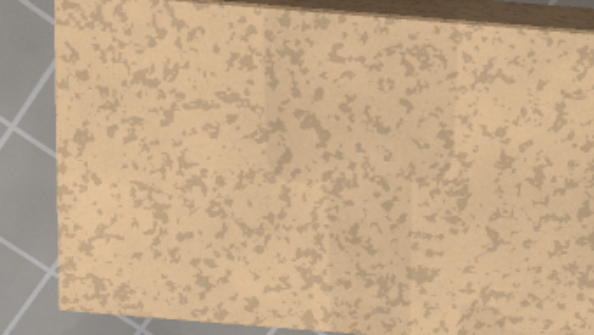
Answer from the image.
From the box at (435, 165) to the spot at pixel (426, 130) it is 10 mm.
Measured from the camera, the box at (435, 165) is 196 mm away.
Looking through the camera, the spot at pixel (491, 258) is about 205 mm away.
